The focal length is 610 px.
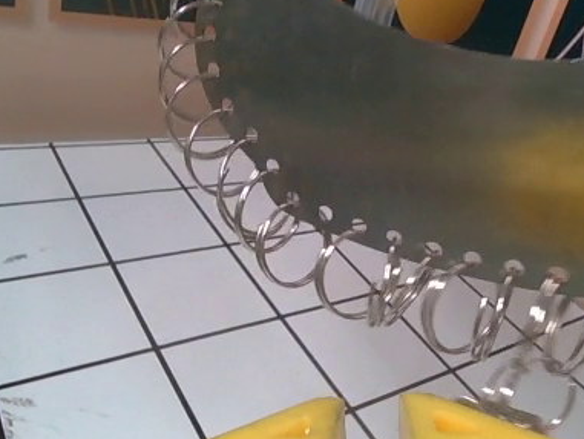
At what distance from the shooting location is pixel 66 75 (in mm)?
691

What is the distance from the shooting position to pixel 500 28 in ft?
2.213

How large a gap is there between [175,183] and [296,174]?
1.600 feet

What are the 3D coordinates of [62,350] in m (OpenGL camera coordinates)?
(-0.149, -0.085, -0.416)

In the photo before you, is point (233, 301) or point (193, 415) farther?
point (233, 301)

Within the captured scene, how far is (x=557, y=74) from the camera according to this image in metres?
0.112

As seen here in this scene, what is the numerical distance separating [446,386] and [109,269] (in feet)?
0.910

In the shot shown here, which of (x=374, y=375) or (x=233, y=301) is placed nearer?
(x=374, y=375)

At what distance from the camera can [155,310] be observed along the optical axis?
18.28 inches

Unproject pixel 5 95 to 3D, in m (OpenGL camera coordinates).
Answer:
(-0.300, 0.131, -0.671)

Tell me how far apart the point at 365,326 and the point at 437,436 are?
1.403ft

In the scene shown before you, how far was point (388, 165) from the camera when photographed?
0.447 feet

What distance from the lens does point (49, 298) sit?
45.5 centimetres

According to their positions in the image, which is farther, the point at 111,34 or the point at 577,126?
the point at 111,34

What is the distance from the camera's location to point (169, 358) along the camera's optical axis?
427 millimetres

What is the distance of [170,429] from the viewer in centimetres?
38.0

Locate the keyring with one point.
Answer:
[561, 120]

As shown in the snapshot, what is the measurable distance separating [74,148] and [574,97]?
60.1cm
